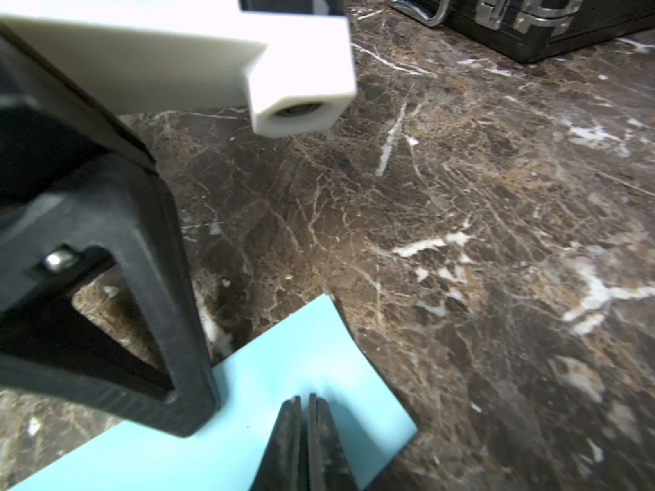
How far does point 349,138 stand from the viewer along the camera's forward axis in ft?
0.644

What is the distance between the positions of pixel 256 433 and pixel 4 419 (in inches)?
3.92

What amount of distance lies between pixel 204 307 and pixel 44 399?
0.221 ft

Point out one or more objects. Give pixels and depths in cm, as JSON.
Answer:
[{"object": "paper", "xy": [295, 352], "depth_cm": 11.1}]

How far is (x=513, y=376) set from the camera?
110mm

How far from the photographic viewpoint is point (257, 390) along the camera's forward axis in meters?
0.102

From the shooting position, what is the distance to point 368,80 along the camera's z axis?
243 millimetres

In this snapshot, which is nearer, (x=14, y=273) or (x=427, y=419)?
(x=14, y=273)

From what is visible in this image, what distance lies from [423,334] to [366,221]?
0.061m

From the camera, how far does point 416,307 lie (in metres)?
0.125

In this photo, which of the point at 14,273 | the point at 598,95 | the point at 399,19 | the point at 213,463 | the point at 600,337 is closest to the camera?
the point at 14,273

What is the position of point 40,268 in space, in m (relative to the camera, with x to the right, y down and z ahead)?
(-0.069, 0.005, 0.059)

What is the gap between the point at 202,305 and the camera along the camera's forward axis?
4.82 inches

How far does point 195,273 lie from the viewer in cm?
13.1

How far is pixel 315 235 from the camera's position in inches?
5.78

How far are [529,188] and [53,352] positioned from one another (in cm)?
22.2

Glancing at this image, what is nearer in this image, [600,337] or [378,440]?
[378,440]

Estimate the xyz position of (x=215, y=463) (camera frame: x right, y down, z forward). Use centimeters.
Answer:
(-3.8, 6.9, 8.8)
